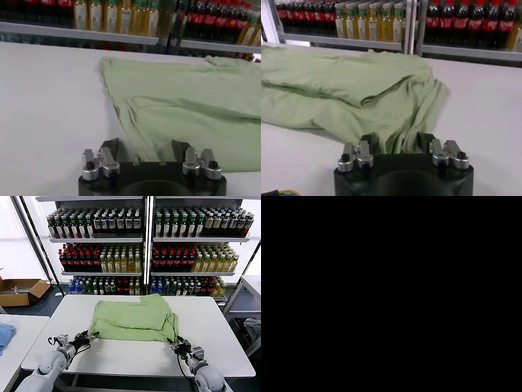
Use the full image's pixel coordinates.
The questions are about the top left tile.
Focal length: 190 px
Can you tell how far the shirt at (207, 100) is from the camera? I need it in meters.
It's roughly 0.356 meters from the lens.
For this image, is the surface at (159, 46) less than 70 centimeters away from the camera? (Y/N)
N
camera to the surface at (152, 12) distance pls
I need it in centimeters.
Approximately 94.0 centimeters.
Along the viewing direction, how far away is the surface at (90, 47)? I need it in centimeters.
Close to 114.5 centimeters.
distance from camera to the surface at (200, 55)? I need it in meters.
1.289 meters.
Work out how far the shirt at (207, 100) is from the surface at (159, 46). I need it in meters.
Around 0.698 meters.
